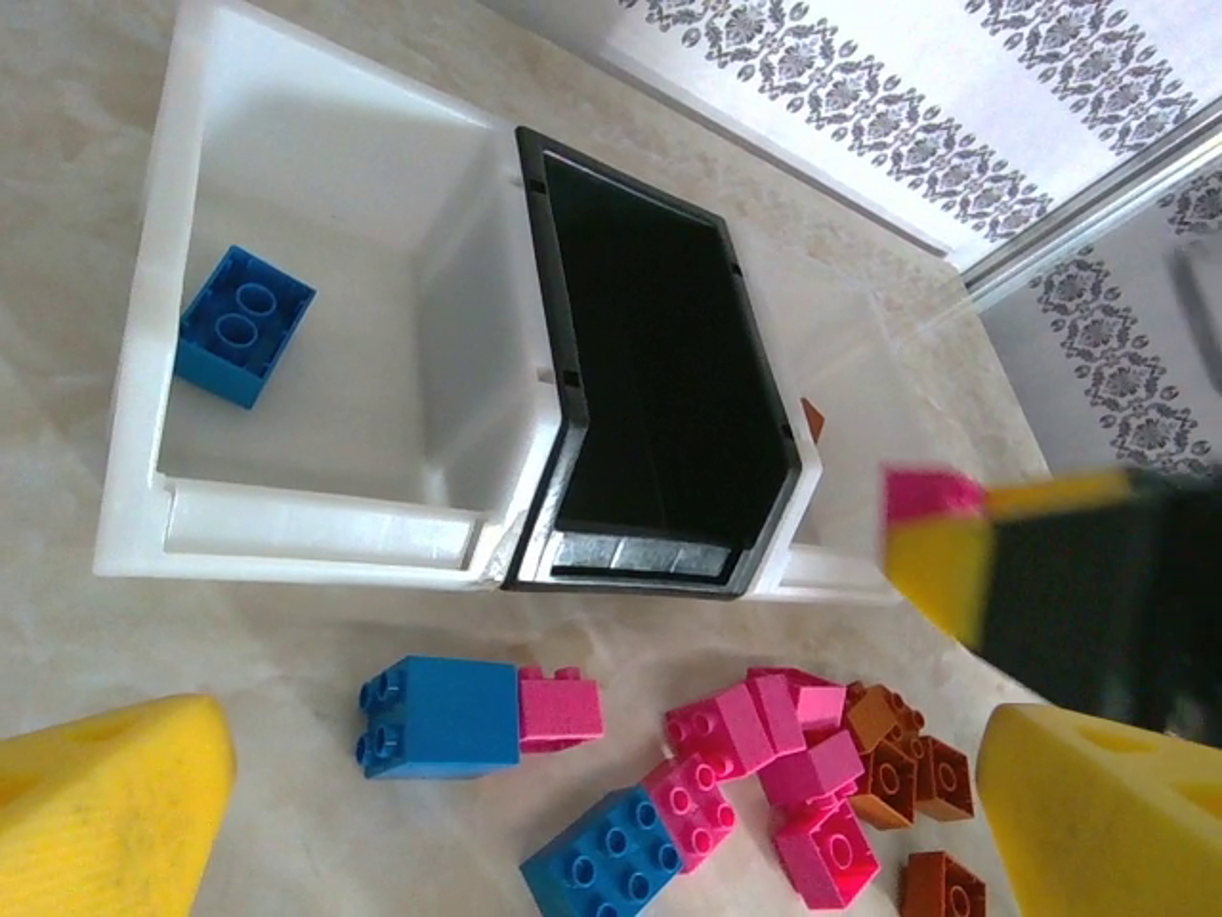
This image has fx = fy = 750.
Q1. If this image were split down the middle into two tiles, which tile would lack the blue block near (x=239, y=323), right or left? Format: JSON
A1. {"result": "right"}

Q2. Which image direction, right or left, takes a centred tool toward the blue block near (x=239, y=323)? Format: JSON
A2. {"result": "left"}

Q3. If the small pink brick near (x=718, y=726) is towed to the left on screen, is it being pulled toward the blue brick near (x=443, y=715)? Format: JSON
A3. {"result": "yes"}

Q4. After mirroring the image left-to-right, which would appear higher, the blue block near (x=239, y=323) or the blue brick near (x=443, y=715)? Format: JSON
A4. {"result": "the blue block"}

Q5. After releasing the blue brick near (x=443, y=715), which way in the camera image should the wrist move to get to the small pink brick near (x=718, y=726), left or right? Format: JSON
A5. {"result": "right"}

